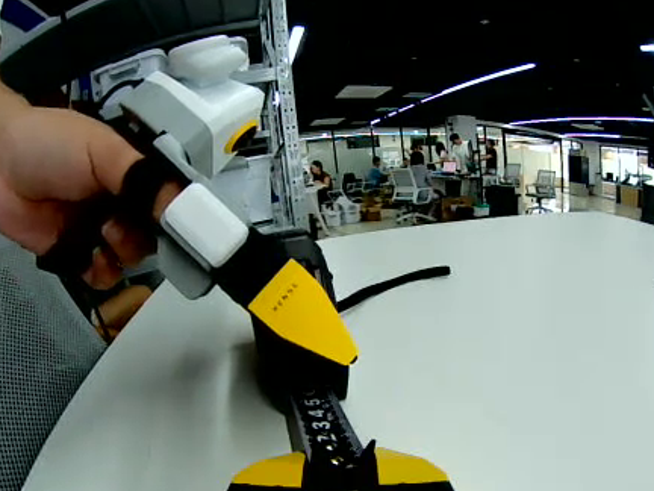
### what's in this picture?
a hand-held black and yellow gripper is over a white table next to a black object, with an open office in the background.

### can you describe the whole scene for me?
a hand wearing dark straps is next to a white, black and yellow device above a big white table, where a black object with white numbers sits. behind it is an office with a dark ceiling, strip lights, desks and office chairs. a few people are sitting or standing in the background, and there's a metal shelf on the left.

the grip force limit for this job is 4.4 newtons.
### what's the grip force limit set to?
4.4 newtons

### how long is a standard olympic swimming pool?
50 metres

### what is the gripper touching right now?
a black object with numbers on it

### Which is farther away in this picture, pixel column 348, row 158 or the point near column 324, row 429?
Pixel column 348, row 158

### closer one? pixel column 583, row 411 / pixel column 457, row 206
Pixel column 583, row 411

